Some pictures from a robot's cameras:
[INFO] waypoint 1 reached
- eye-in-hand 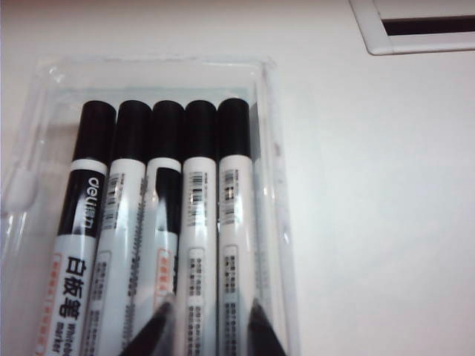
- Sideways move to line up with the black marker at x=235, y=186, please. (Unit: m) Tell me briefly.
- Maybe 0.005m right.
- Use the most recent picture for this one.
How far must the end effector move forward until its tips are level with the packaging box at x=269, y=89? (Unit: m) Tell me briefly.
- 0.121m.
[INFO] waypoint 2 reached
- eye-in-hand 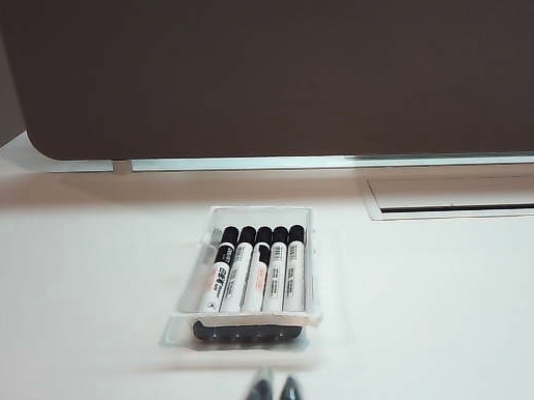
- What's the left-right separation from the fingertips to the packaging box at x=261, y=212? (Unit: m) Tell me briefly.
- Maybe 0.056m left.
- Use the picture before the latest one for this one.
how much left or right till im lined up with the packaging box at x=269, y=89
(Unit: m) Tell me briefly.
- Something like 0.022m right.
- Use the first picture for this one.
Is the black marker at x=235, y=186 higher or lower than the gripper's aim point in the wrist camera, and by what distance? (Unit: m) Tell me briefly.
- Estimate: 0.009m up.
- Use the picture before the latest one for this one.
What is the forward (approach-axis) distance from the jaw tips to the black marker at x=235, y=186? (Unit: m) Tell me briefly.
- The black marker at x=235, y=186: 0.056m.
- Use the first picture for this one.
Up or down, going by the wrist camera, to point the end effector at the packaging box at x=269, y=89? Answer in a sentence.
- Shift up.
